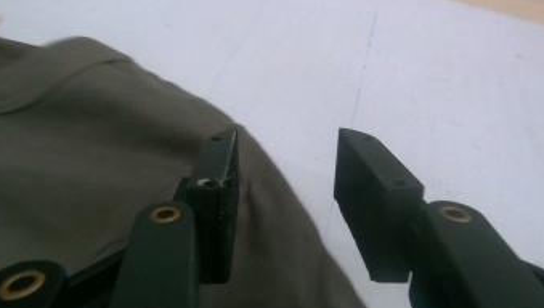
[request] Camera-to-shirt at x=37, y=148 range, in cm?
[reply] 14.4 centimeters
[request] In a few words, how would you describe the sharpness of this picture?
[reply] Soft and slightly blurry
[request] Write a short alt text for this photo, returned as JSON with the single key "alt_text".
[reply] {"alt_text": "Black gripper jaws held open over dark fabric lying on a white surface"}
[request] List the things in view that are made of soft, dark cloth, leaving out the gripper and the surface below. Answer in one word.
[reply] Garment
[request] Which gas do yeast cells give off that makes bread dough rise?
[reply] Yeast gives off carbon dioxide, which makes the dough rise.
